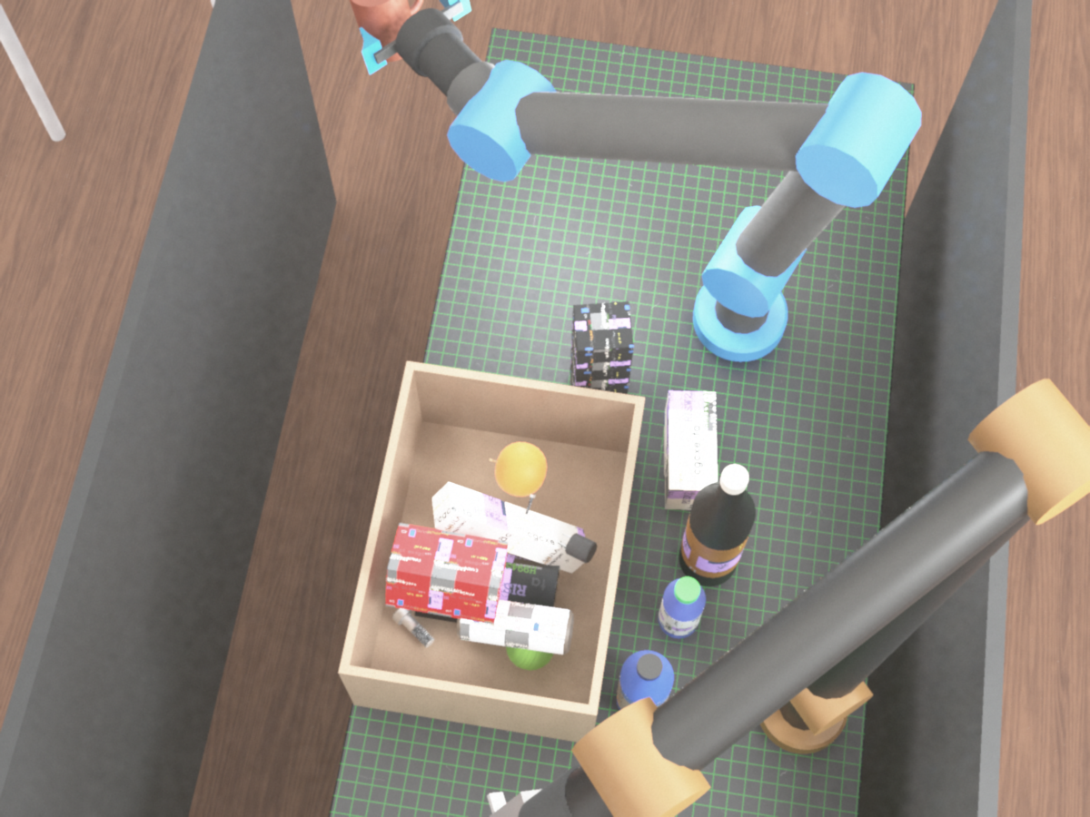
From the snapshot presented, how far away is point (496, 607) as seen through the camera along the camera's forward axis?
5.991 feet

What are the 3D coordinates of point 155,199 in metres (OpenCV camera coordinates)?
(-0.732, -0.394, 2.947)

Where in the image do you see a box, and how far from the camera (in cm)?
(446, 573), 180.7 cm

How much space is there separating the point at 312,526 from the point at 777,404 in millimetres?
942

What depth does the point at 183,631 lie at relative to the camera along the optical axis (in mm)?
2312

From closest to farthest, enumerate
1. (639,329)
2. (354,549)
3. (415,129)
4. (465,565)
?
(465,565)
(639,329)
(354,549)
(415,129)

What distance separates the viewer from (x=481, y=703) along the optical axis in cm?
182.1

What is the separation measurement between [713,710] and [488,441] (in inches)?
33.25

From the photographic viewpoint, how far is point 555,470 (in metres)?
2.08

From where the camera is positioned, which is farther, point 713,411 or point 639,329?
point 639,329

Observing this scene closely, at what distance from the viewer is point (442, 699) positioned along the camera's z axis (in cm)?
183.8

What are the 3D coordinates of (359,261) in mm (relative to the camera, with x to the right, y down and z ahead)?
(-344, -271, 2897)

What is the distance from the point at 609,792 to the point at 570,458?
813 mm

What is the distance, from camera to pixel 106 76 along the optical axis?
3.05m

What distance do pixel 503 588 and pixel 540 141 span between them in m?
0.55

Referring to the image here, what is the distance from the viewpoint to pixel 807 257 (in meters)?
2.21

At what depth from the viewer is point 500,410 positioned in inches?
79.64

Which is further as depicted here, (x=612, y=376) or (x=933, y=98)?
(x=933, y=98)
